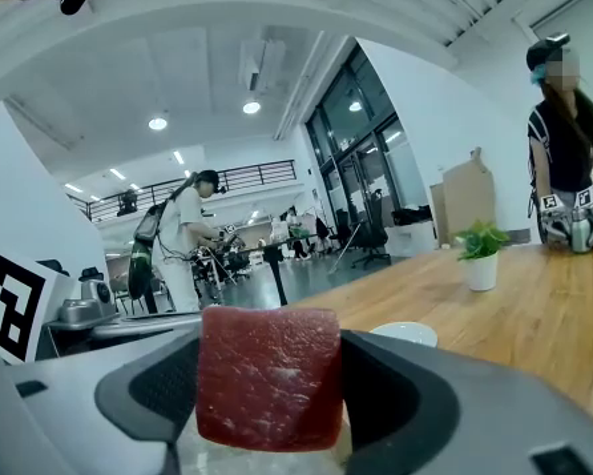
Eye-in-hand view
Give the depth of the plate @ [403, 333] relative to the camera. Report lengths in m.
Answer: Approximately 0.407 m.
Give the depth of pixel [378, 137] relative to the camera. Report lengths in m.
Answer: Approximately 3.874 m.
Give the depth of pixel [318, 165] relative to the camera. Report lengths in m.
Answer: Approximately 6.098 m.
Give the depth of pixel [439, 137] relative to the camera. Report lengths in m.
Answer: Approximately 2.504 m.
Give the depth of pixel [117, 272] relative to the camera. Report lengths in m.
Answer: Approximately 4.279 m.
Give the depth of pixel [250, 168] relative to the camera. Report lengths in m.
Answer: Approximately 6.134 m.
